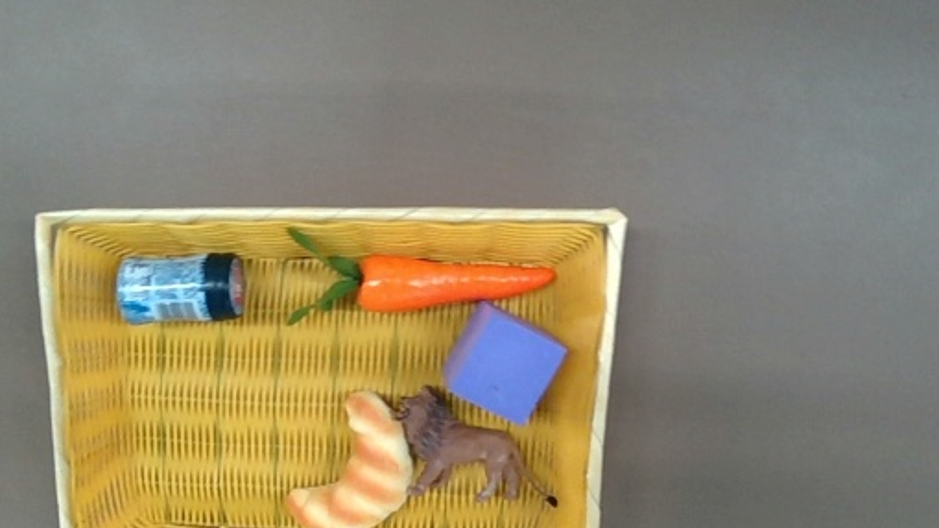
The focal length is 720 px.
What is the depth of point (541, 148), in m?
0.519
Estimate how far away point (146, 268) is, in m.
0.492
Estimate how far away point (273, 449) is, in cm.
55.7
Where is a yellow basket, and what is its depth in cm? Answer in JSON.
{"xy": [189, 427], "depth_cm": 55.5}
